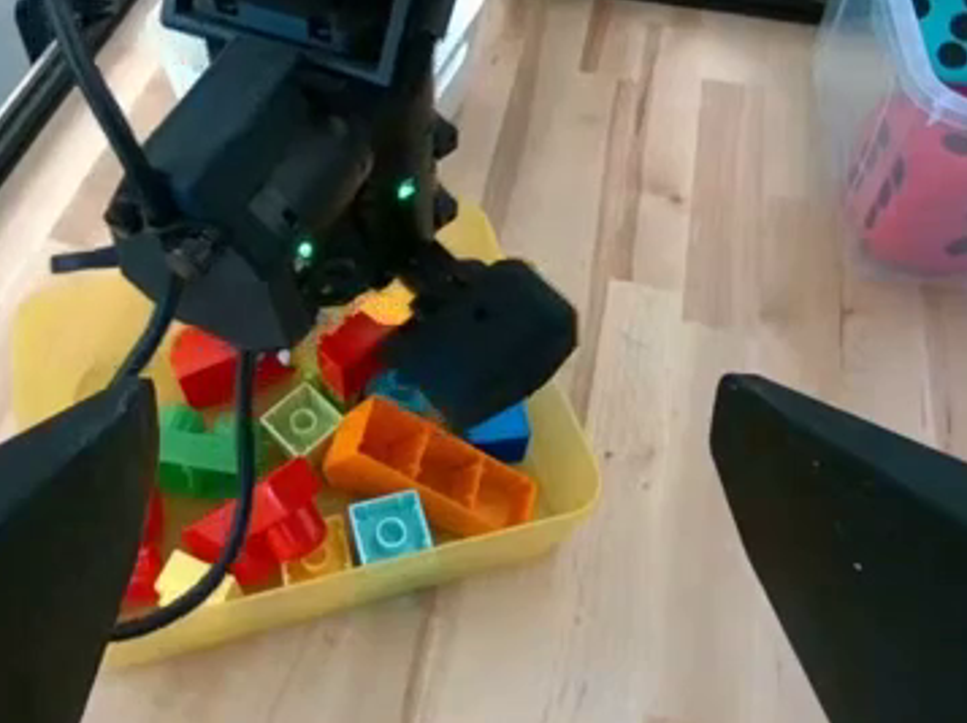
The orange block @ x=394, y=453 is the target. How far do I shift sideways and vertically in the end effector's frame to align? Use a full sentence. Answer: The in-plane displacement from the gripper axis to the orange block @ x=394, y=453 amounts to 0.004 meters to the right and 0.175 meters down.
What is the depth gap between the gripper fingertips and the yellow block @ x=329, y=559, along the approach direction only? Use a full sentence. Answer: The gripper's remaining advance to be level with the yellow block @ x=329, y=559 is 0.235 meters.
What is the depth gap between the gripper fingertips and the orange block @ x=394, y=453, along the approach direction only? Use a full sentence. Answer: The gripper's remaining advance to be level with the orange block @ x=394, y=453 is 0.265 meters.
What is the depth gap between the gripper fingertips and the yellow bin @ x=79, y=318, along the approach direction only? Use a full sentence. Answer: The gripper's remaining advance to be level with the yellow bin @ x=79, y=318 is 0.338 meters.
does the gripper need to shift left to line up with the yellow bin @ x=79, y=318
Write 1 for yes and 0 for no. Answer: 1
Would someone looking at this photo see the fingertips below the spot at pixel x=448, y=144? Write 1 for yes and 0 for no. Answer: 1.
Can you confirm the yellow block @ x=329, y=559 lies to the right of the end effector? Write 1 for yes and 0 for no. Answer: 0
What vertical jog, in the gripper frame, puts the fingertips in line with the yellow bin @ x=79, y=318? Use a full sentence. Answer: The up/down move of the end effector in its own frame that lines it up with the yellow bin @ x=79, y=318 is 0.138 meters down.
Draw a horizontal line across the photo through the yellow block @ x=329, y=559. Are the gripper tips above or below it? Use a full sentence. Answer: In the photo, the gripper tips are above the yellow block @ x=329, y=559.
